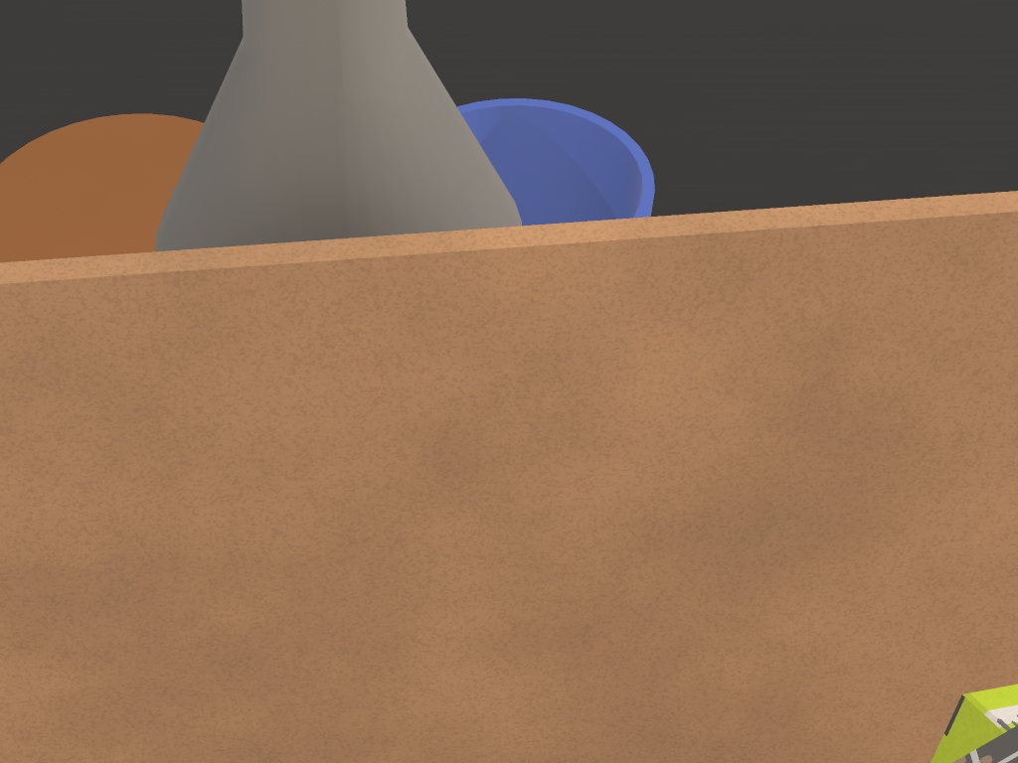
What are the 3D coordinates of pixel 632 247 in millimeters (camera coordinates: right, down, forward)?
(23, -25, 527)

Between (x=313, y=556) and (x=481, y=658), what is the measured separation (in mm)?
50

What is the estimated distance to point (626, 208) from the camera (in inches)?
28.46

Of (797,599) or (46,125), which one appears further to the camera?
(46,125)

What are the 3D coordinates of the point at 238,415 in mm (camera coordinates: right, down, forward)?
(-53, 7, 547)

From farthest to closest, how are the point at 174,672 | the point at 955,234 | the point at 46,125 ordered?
the point at 46,125
the point at 174,672
the point at 955,234

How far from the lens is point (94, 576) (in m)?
0.57

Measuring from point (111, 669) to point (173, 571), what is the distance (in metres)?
0.03

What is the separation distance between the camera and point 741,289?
537 mm

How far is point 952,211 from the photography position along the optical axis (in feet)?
1.74

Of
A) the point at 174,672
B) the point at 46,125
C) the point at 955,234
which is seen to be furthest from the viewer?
the point at 46,125

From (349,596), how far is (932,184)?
638 mm

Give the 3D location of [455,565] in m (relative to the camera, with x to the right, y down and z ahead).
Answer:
(-0.011, 0.038, 0.583)

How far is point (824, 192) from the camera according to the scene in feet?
3.87

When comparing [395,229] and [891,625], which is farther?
[891,625]

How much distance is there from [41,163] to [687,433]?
8.94 inches

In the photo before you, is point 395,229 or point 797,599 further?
point 797,599

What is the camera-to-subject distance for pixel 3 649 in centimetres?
58.7

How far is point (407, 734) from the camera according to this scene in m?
0.62

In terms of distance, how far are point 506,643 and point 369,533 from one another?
0.154 feet

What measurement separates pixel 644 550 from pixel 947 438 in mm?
67

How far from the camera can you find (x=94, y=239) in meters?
0.69

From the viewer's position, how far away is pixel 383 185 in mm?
541
